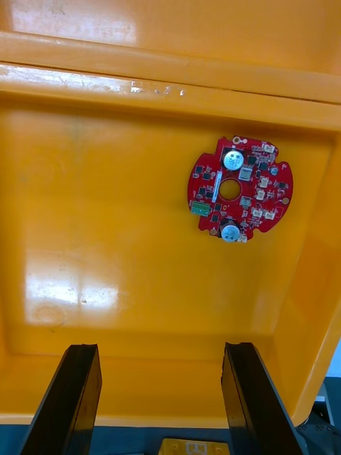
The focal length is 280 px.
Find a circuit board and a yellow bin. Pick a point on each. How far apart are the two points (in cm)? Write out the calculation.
Circuit board: pixel (266, 190), depth: about 24.3 cm
Yellow bin: pixel (101, 135), depth: about 23.3 cm
Gap in the image plane: about 14.8 cm
Depth gap = 24.3 - 23.3 = 1.0 cm
Distance = sqrt(gap in the image plane^2 + depth gap^2) = sqrt(14.8^2 + 1.0^2) = 14.8 cm
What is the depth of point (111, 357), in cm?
32.2
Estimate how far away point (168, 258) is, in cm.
27.7
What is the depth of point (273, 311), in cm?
30.8
